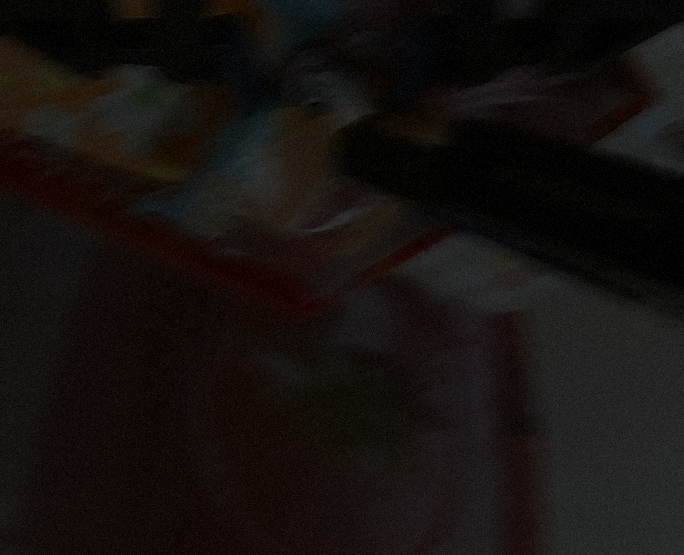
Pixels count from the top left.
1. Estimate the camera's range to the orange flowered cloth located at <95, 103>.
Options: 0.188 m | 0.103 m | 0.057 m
0.188 m
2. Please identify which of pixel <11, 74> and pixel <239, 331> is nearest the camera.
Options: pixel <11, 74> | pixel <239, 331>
pixel <11, 74>
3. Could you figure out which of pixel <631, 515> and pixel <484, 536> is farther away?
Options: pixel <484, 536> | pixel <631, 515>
pixel <631, 515>
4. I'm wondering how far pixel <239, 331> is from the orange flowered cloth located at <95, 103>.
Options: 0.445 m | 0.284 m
0.284 m
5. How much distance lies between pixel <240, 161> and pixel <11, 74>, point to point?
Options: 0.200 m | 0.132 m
0.132 m
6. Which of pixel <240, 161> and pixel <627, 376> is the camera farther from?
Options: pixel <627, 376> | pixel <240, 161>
pixel <627, 376>
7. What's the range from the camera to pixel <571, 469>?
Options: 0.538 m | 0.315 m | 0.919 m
0.919 m
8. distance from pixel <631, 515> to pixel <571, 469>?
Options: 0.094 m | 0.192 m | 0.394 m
0.192 m
